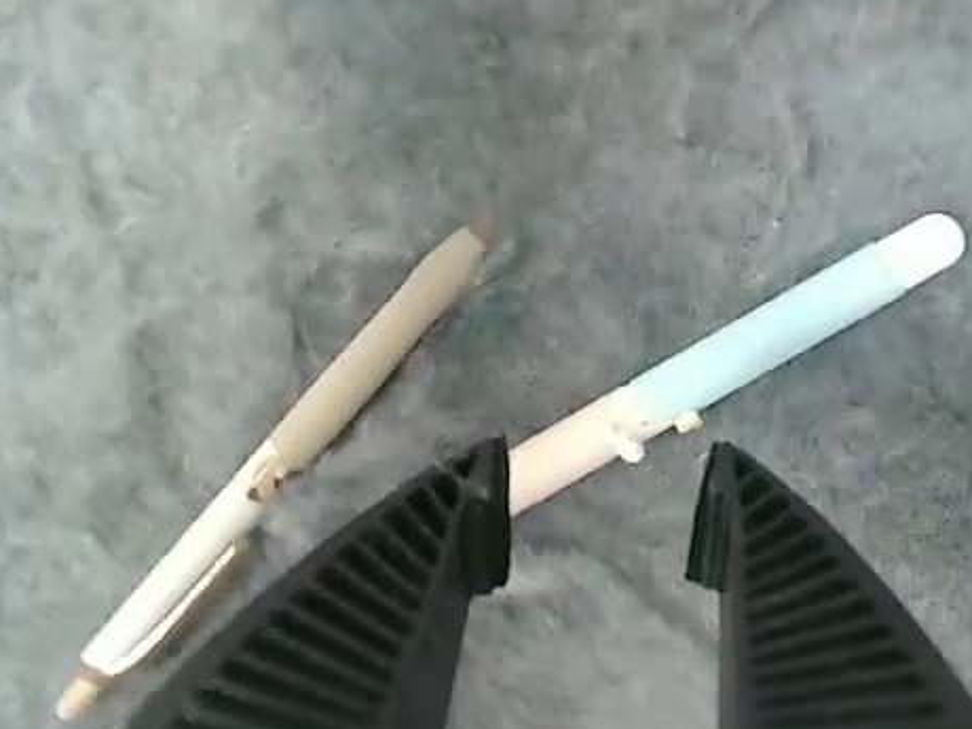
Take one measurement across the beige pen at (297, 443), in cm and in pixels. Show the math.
True size ≈ 15.0 cm
Edges: (60, 717), (486, 225)
Size in the image = √((486 - 60)² + (717 - 225)²) = 651 px
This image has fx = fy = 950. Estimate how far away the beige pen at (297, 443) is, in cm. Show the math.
Depth = focal length · true size / size in the image = 950 · 15.0 / 651 = 21.9 cm
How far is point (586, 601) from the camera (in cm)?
19.8
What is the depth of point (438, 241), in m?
0.215
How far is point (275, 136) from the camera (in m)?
0.230
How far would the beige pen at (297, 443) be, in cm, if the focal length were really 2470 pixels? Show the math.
Depth = focal length · true size / size in the image = 2470 · 15.0 / 651 = 56.9 cm
